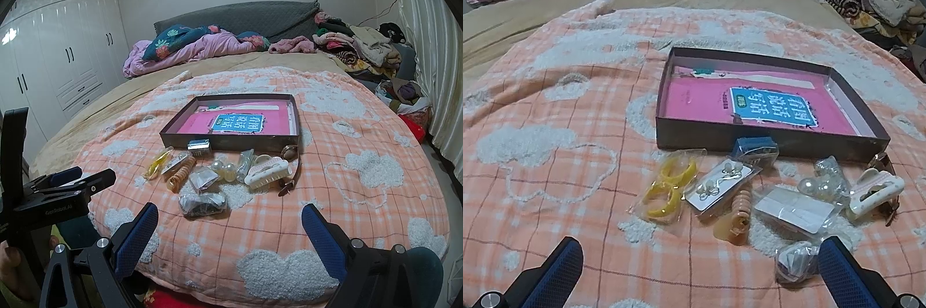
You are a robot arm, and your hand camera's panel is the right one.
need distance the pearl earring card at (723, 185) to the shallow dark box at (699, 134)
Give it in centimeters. They're about 7.0 centimeters apart.
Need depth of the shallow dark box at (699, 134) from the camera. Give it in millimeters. Estimated at 313 millimeters.
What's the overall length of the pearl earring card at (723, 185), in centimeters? I make the pearl earring card at (723, 185) about 6.8 centimeters.
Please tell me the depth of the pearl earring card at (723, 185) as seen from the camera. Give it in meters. 0.272 meters.
